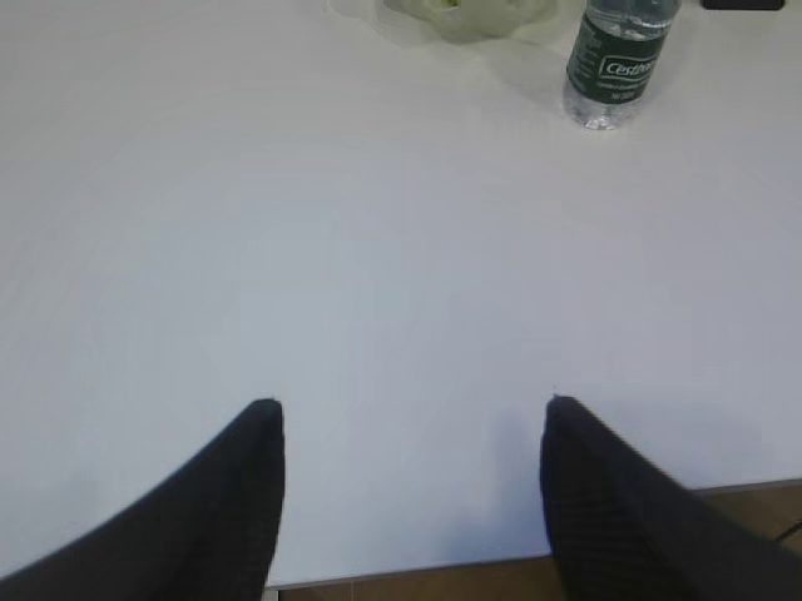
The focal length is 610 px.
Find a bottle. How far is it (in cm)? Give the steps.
Location: (622, 31)
Opposite edges: (575, 45), (651, 69)
Size in pixels = sqrt((651 - 575)^2 + (69 - 45)^2) = 80 px
Real size: about 5.5 cm
Distance from the camera = focal length * real size / size in pixels = 610 * 5.5 / 80 = 41.9 cm
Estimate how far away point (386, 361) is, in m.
0.362
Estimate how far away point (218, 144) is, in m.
0.456
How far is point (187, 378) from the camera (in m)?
0.355
